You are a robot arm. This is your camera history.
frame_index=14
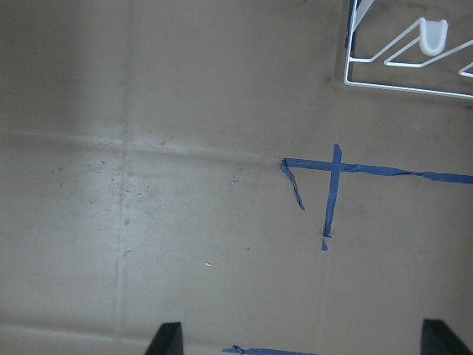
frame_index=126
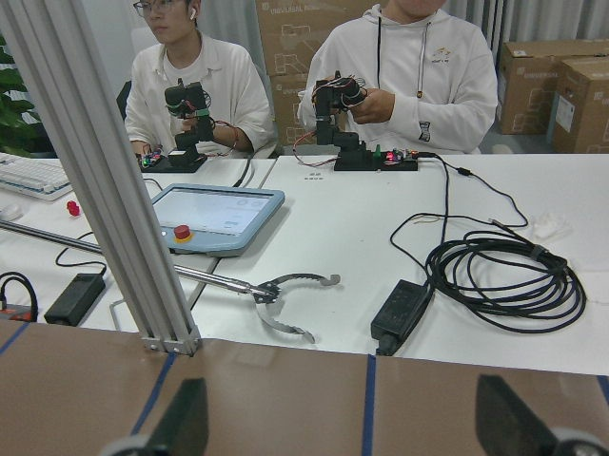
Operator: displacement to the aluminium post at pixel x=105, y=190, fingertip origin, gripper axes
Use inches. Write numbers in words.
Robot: Left by eight inches / up by three inches / forward by ten inches.
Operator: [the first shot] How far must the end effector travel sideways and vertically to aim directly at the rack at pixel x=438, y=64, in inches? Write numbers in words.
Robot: Right by seven inches / up by seven inches.
